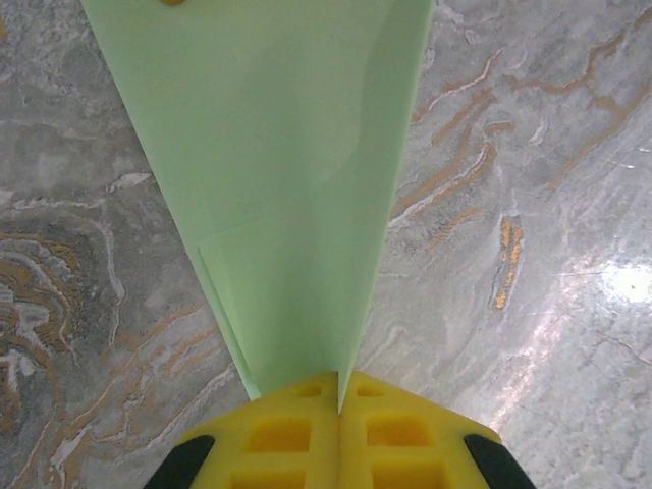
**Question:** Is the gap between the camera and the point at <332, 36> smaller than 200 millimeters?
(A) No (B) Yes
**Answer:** B

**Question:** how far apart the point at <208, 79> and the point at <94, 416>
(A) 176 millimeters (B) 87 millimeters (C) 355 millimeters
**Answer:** B

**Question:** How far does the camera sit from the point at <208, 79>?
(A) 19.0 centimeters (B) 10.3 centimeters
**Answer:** B

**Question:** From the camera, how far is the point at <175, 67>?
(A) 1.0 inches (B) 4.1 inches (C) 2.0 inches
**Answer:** B

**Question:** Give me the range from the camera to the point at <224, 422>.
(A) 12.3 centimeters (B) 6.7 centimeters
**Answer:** B

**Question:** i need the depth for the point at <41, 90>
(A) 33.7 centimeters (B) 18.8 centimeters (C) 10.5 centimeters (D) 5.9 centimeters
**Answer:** C

